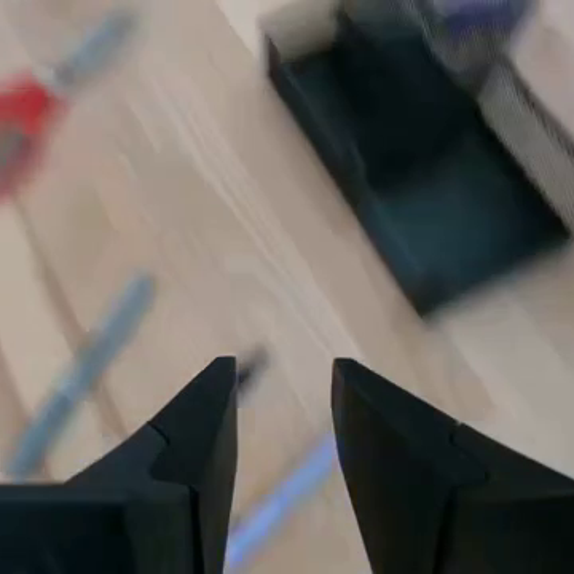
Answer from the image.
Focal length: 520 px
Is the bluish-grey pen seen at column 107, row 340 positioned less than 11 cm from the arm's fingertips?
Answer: No.
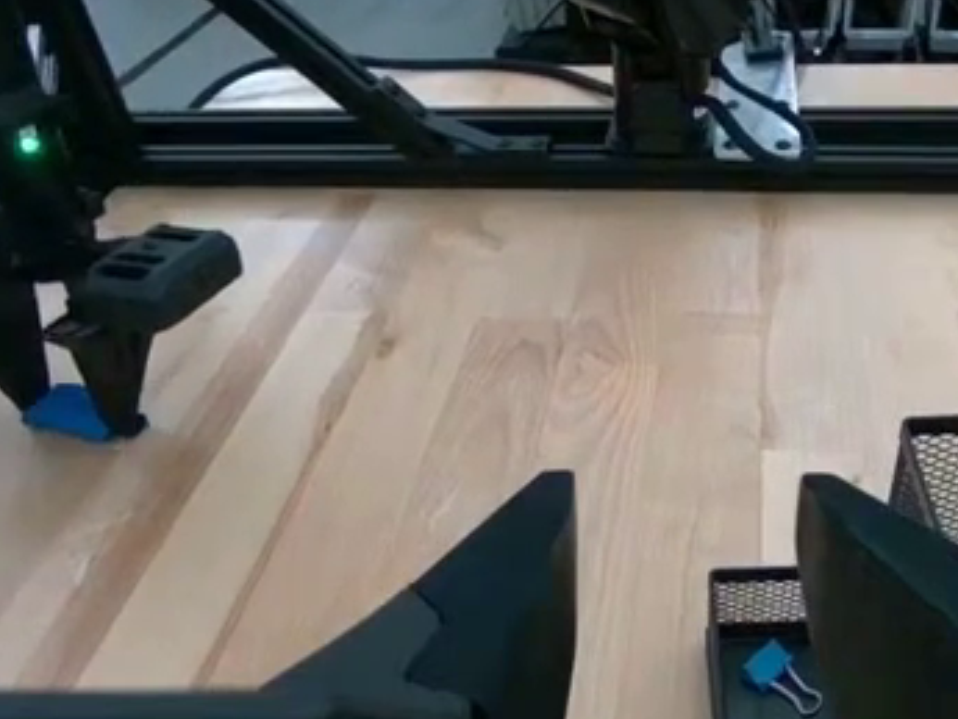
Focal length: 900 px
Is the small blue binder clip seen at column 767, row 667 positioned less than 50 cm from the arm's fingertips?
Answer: Yes.
